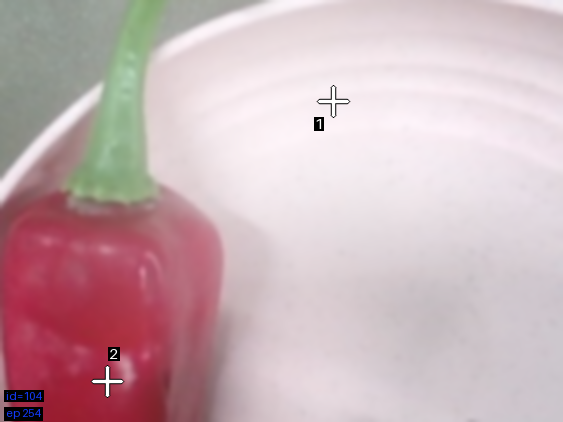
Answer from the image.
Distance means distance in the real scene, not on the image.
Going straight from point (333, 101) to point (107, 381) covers 72 millimeters.
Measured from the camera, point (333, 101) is 175 millimeters away.
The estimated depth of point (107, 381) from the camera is 150 millimeters.
